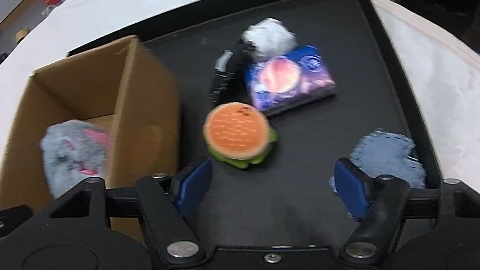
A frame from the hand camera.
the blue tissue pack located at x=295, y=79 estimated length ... 3 inches
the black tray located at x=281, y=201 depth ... 9 inches
